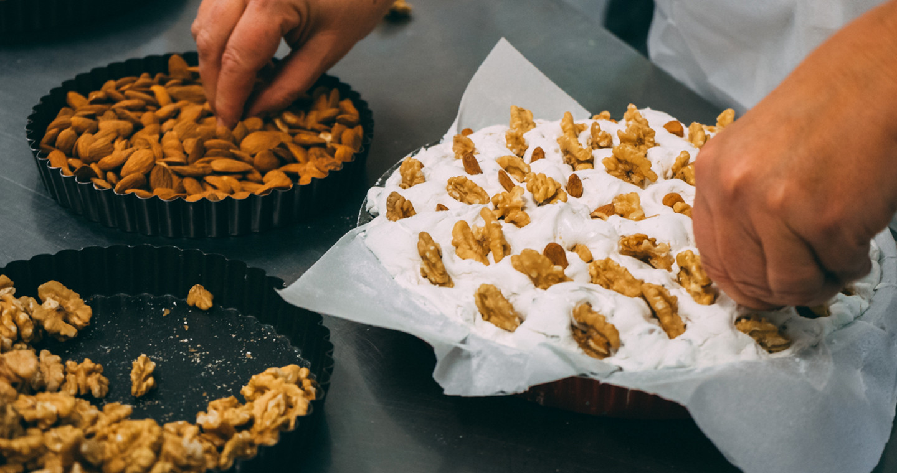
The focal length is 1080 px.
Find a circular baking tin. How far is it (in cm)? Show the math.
Location: (180, 208)
Edges: (32, 151), (344, 195)
Span in pixels = √((344 − 32)² + (195 − 151)²) = 315 px
True span ≈ 18.2 cm
Distance from the camera = focal length × true span ÷ span in pixels = 1080 × 18.2 ÷ 315 = 62.4 cm
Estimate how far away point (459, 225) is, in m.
0.554
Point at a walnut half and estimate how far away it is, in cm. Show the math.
Location: (764, 333)
Edges: (738, 319), (788, 346)
Span in pixels = √((788 − 738)² + (346 − 319)²) = 57 px
True span ≈ 2.7 cm
Distance from the camera = focal length × true span ÷ span in pixels = 1080 × 2.7 ÷ 57 = 51.2 cm
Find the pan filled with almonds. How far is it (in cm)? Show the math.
Location: (187, 155)
Edges: (28, 142), (362, 160)
Span in pixels = √((362 − 28)² + (160 − 142)²) = 334 px
True span ≈ 20.0 cm
Distance from the camera = focal length × true span ÷ span in pixels = 1080 × 20.0 ÷ 334 = 64.7 cm
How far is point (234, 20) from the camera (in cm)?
66.9
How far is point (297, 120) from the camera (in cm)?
69.5
